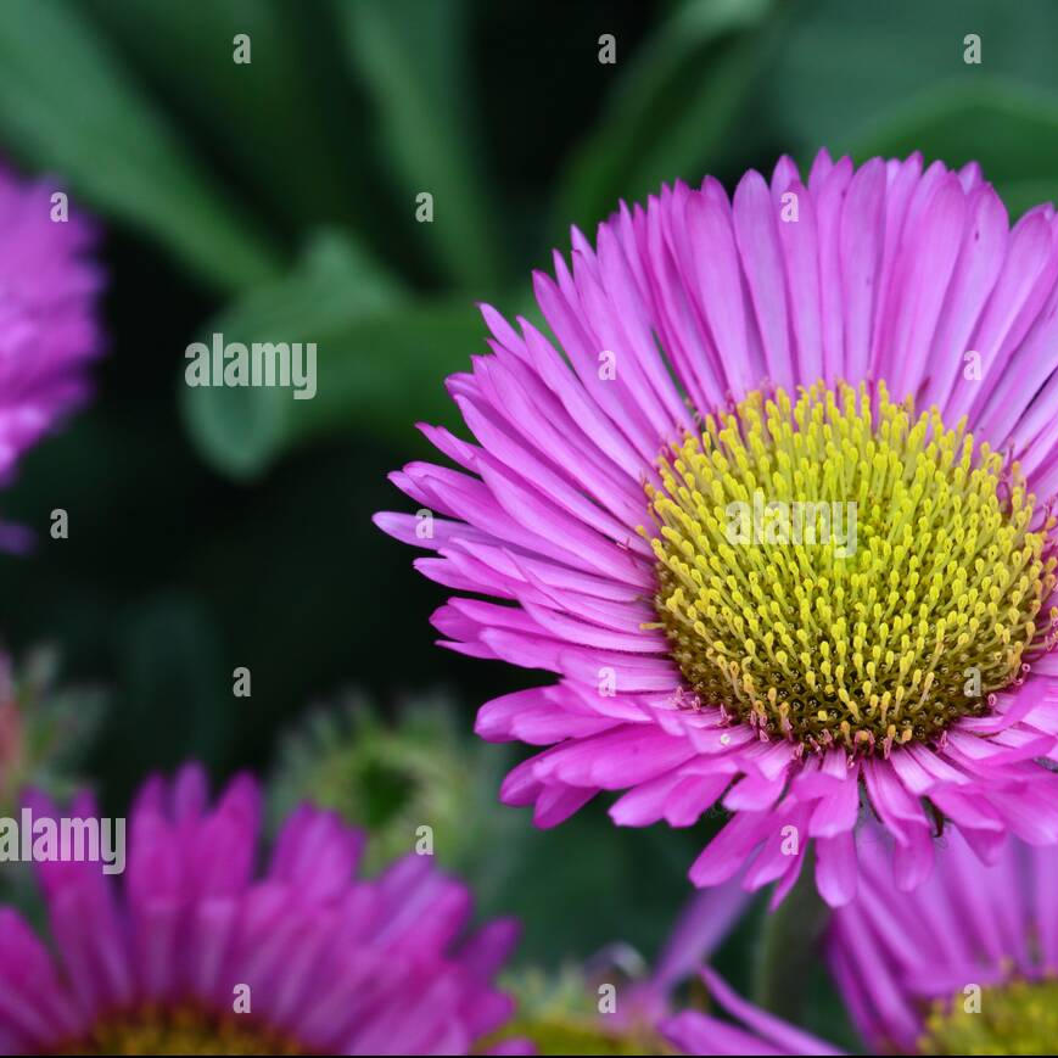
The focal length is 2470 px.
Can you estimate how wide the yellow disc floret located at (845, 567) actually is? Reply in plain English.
The yellow disc floret located at (845, 567) has a width of 0.7 in.
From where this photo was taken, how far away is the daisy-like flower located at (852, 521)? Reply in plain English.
The estimated depth of the daisy-like flower located at (852, 521) from the camera is 4.3 in.
